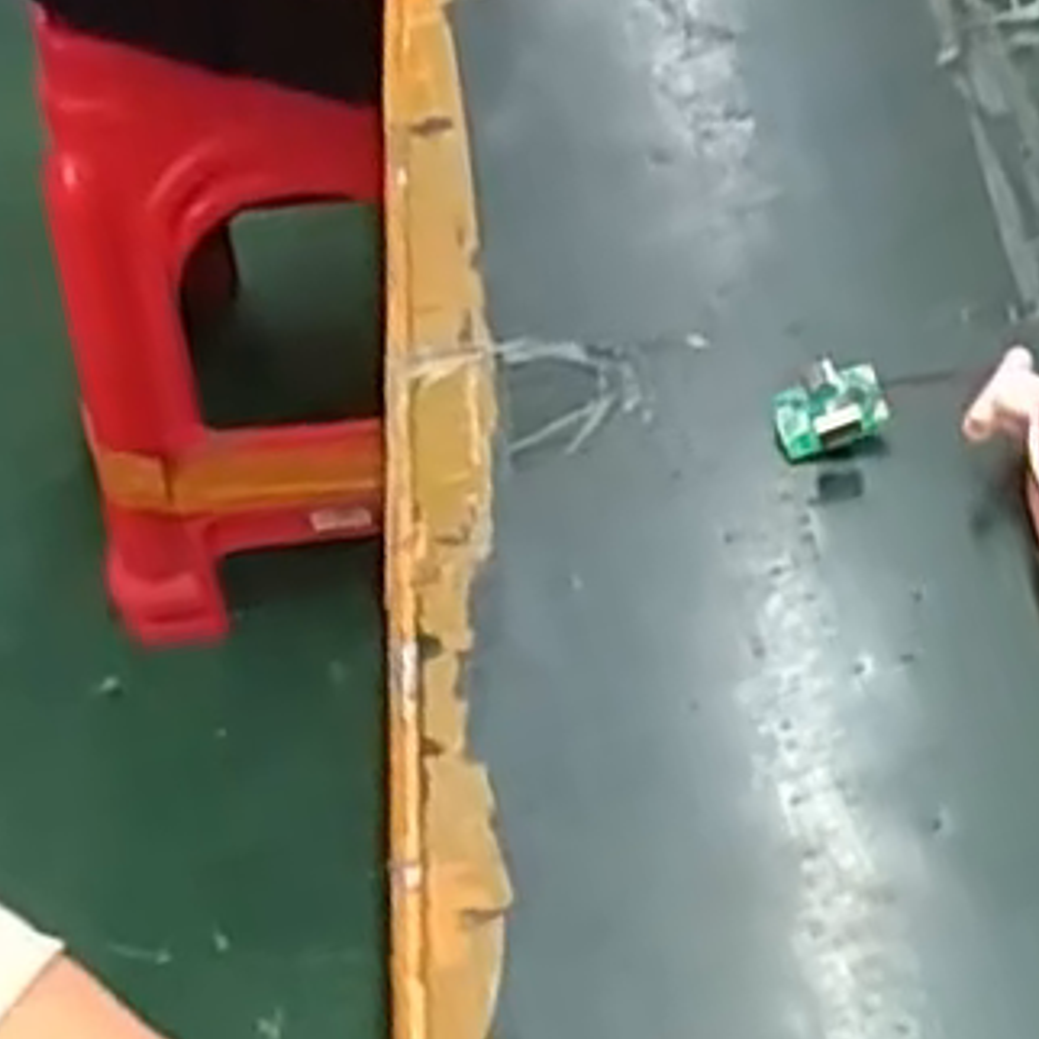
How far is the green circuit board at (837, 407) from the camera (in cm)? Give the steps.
Edges: (772, 413), (889, 413)
Physical size: about 3.3 cm
Size in pixels = 889 - 772 = 117 px
Focal length: about 1850 px
Depth = focal length * physical size / size in pixels = 1850 * 3.3 / 117 = 52.2 cm
